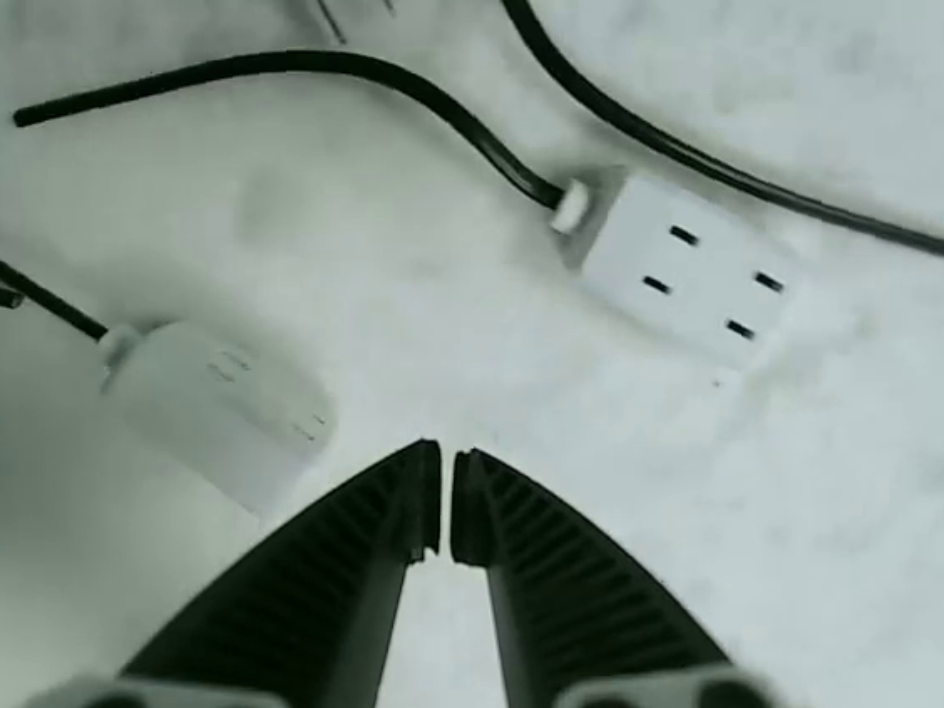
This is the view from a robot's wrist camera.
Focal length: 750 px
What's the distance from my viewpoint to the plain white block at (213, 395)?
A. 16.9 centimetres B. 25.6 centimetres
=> A
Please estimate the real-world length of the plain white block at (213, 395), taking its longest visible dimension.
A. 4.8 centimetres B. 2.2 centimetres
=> A
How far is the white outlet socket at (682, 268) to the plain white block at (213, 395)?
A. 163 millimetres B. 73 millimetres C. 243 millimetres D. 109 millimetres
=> D
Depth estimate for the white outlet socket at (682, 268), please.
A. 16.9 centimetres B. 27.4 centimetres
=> A
